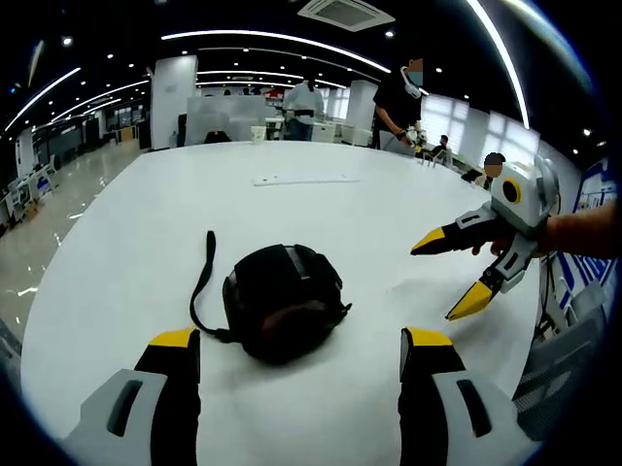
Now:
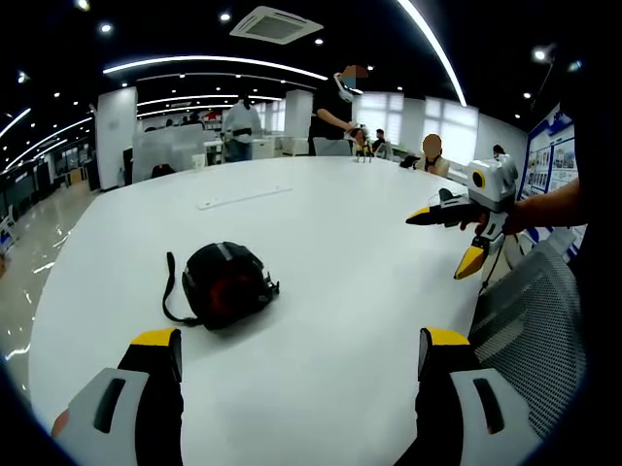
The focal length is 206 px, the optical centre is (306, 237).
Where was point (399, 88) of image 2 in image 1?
[466, 97]
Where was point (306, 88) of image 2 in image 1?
[372, 80]
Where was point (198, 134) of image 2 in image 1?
[258, 108]
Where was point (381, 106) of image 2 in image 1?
[445, 111]
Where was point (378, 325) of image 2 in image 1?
hidden
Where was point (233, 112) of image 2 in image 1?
[296, 91]
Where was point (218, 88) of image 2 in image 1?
[282, 67]
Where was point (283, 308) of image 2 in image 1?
[347, 335]
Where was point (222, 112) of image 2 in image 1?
[284, 91]
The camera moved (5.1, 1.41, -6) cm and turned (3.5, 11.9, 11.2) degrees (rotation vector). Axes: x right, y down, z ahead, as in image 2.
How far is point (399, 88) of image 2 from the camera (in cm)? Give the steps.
Same point in image 1: (466, 97)
Lens distortion: too large to triangulate
Estimated depth: about 417.6 cm
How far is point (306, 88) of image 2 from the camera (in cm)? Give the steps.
Same point in image 1: (372, 80)
Lens distortion: too large to triangulate
Estimated depth: about 522.7 cm
